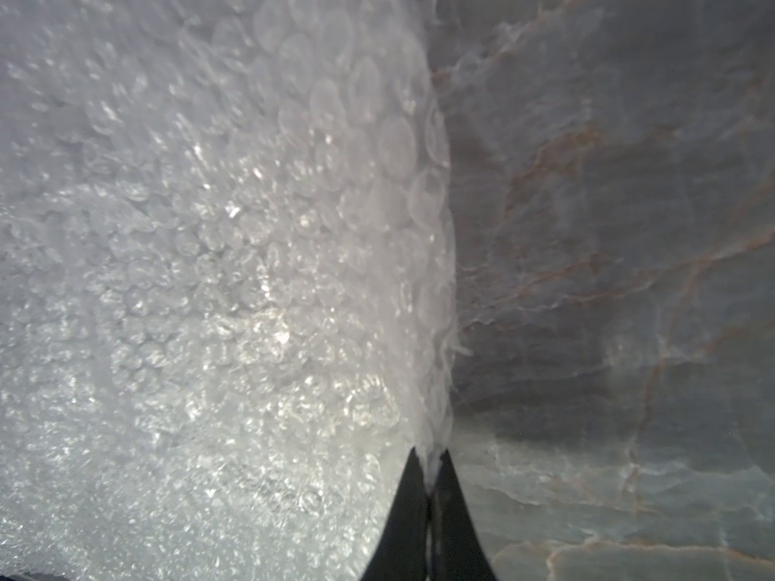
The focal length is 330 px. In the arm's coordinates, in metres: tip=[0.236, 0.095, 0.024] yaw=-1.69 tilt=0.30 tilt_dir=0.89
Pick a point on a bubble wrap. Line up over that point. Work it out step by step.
Bubble wrap: at (207, 238)
Going straight down, the gripper lands at: (438, 430)
Gap right in the picture ≈ -0.072 m
Gap up in the picture ≈ 0.059 m
Picture right, in the arm's axes = (cos(yaw), sin(yaw)) = (cos(-1.69), sin(-1.69)) = (-0.119, -0.993)
Picture up, in the arm's axes = (-sin(yaw), cos(yaw)) = (0.993, -0.119)
Move = gap right × picture right + gap up × picture up = -0.072 × (-0.119, -0.993) + 0.059 × (0.993, -0.119) = (0.067, 0.064) m
Target = tip + move = (0.236, 0.095) + (0.067, 0.064) = (0.303, 0.159) m
Length of the move = √(0.067² + 0.064²) = 0.093 m
Lined up already (within 0.02 m)? 0.093 ≥ 0.02, so no
